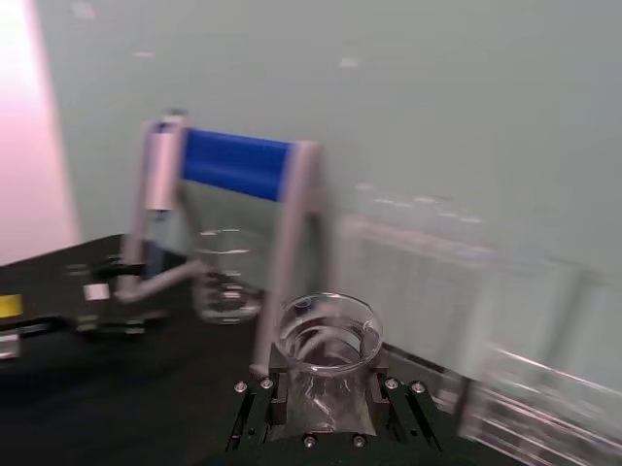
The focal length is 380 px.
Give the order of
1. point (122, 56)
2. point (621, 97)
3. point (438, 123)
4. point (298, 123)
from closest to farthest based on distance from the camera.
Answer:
1. point (621, 97)
2. point (438, 123)
3. point (298, 123)
4. point (122, 56)

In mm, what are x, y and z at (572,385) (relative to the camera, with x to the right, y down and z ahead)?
(276, 160, 396)

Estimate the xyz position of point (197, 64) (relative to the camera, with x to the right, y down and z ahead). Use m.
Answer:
(-0.171, -0.261, 0.587)

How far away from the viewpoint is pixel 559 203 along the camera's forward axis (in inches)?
14.40

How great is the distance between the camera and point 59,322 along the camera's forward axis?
13.86 inches

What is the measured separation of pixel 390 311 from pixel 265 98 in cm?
33.8

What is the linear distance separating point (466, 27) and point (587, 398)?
39.4 centimetres

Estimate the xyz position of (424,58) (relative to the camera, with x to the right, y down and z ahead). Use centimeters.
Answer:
(12.1, -18.4, 39.9)

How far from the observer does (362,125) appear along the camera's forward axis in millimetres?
463

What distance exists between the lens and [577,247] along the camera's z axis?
1.204ft

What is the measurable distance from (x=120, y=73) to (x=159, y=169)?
329 mm

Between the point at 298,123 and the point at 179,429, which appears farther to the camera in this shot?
the point at 298,123

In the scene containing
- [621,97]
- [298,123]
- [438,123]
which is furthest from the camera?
[298,123]

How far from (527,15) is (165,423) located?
1.707 ft

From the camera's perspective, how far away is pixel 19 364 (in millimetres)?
453

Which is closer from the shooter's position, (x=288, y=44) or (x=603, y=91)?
(x=603, y=91)

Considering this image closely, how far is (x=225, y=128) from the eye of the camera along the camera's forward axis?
593 mm

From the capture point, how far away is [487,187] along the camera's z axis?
0.400 m

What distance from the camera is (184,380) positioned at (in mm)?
444

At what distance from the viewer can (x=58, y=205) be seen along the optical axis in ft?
3.117

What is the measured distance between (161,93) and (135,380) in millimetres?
468

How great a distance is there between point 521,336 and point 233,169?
1.266ft

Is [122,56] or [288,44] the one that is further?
[122,56]
